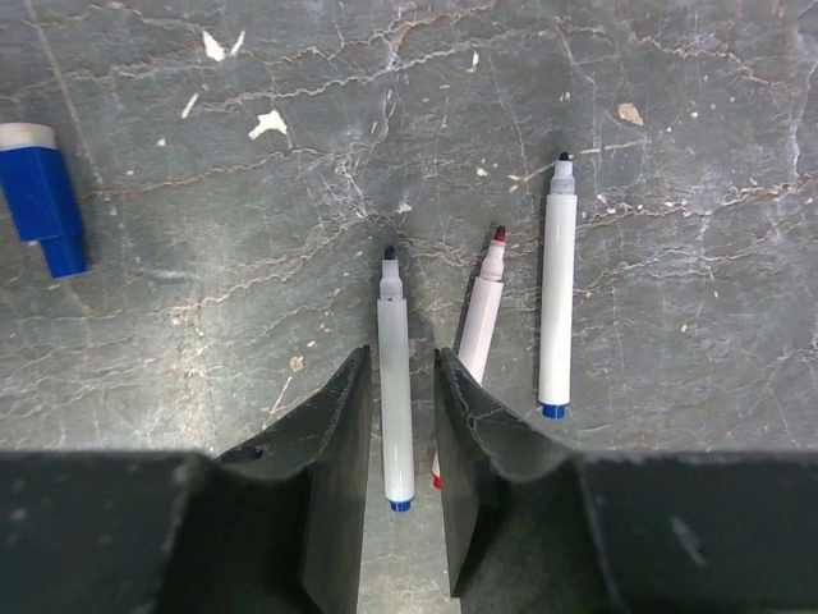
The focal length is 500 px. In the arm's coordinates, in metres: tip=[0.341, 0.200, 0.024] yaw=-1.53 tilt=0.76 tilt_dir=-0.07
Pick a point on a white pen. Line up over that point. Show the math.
White pen: pixel (393, 325)
Going straight down, the gripper lands at: (400, 359)
Error right in the picture: about -0.003 m
Error up in the picture: about 0.011 m
Picture right, in the arm's axes = (cos(yaw), sin(yaw)) = (cos(-1.53), sin(-1.53)) = (0.041, -0.999)
Picture up, in the arm's axes = (-sin(yaw), cos(yaw)) = (0.999, 0.041)
Move = error right * picture right + error up * picture up = -0.003 * (0.041, -0.999) + 0.011 * (0.999, 0.041) = (0.011, 0.003) m
New position = tip + move = (0.341, 0.200) + (0.011, 0.003) = (0.352, 0.203) m
Length of the move = sqrt(0.011^2 + 0.003^2) = 0.011 m
Already lined up (within 0.02 m)? 0.011 < 0.02, so yes
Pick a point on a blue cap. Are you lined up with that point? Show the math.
Blue cap: pixel (35, 179)
Going straight down, the gripper lands at: (400, 359)
Error right in the picture: about -0.097 m
Error up in the picture: about 0.053 m
Picture right, in the arm's axes = (cos(yaw), sin(yaw)) = (cos(-1.53), sin(-1.53)) = (0.041, -0.999)
Picture up, in the arm's axes = (-sin(yaw), cos(yaw)) = (0.999, 0.041)
Move = error right * picture right + error up * picture up = -0.097 * (0.041, -0.999) + 0.053 * (0.999, 0.041) = (0.049, 0.099) m
New position = tip + move = (0.341, 0.200) + (0.049, 0.099) = (0.390, 0.299) m
Length of the move = sqrt(0.049^2 + 0.099^2) = 0.110 m
Lined up (within 0.02 m)? 0.110 >= 0.02, so no
